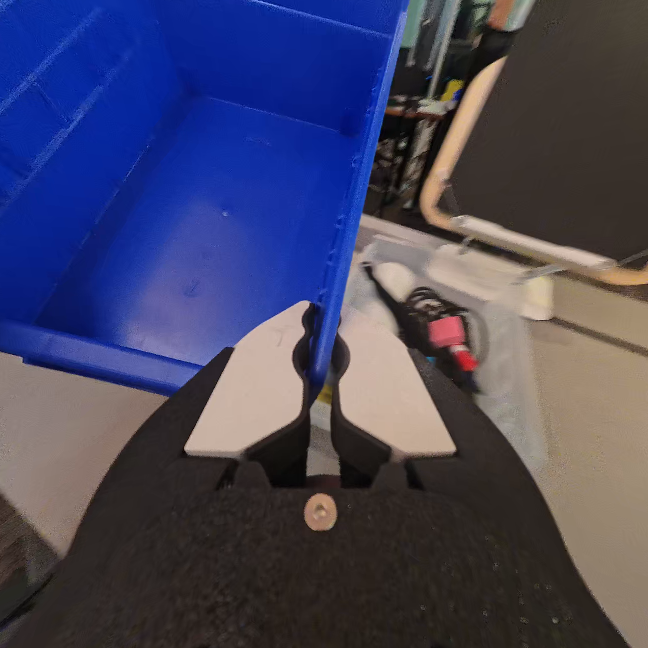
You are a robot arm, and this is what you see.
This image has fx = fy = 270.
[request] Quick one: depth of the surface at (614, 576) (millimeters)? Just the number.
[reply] 244
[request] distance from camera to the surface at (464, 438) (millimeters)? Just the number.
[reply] 66
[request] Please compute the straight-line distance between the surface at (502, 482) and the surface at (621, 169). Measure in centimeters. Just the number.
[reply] 50.9
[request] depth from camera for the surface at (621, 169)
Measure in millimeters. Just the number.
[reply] 350
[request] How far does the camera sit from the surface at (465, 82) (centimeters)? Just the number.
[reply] 128.8
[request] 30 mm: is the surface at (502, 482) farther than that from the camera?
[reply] yep
